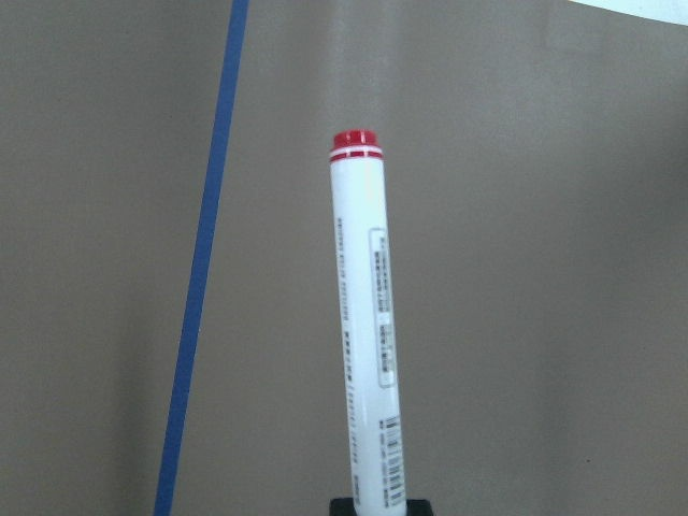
**Question:** How far away from the viewer does the blue tape lines at (195, 312) sit (centimeters)? Just the number.
**Answer:** 31

**Question:** How far away from the viewer does point (651, 453) sit (centimeters)? Just the number.
**Answer:** 34

**Question:** How far away from the viewer does point (159, 97) sit (centimeters)? Just the number.
**Answer:** 31

**Question:** How far away from the viewer does point (415, 404) sit (centimeters)? Just the number.
**Answer:** 32

**Question:** How far away from the viewer does point (213, 369) sit (centimeters)? Just the number.
**Answer:** 31

**Question:** How far away from the viewer does point (355, 143) sit (centimeters)? Just the number.
**Answer:** 13

**Question:** If you measured straight from point (159, 97) to the blue tape lines at (195, 312) with a ruler, what would you get (centimeters)? Just the number.
**Answer:** 13

**Question:** How far into the scene is point (563, 178), counting from the camera (centimeters)? Just the number.
**Answer:** 33

